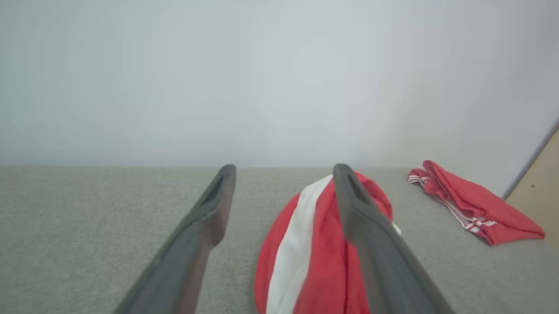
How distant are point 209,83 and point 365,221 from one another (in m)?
0.45

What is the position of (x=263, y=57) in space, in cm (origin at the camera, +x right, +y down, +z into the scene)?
(-2.9, -19.5, 47.5)

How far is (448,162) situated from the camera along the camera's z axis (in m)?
0.82

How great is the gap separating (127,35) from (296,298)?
1.488 feet

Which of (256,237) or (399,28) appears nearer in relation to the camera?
(256,237)

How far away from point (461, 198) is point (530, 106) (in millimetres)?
751

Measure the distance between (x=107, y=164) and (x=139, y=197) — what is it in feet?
0.84

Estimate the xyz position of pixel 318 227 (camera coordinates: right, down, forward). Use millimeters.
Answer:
(29, 51, 174)

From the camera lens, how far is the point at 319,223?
17.6cm

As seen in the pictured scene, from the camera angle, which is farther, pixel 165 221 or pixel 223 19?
pixel 223 19

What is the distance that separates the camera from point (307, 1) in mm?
454

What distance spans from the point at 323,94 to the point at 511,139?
0.85 meters

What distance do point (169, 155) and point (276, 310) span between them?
425 mm

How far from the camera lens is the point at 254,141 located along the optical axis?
555mm

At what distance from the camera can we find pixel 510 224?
389 mm

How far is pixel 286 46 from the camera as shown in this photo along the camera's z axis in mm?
480

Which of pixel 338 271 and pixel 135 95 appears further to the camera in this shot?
pixel 135 95

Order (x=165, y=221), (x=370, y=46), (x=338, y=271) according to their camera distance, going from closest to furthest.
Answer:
(x=338, y=271) → (x=165, y=221) → (x=370, y=46)

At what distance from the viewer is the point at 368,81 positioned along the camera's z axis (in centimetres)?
57.6

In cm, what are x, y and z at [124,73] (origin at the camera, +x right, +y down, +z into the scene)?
(-26.4, -14.3, 41.2)

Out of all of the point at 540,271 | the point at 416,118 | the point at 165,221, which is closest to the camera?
the point at 165,221

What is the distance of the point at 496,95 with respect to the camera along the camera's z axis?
2.426ft

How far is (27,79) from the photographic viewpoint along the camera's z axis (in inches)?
14.57
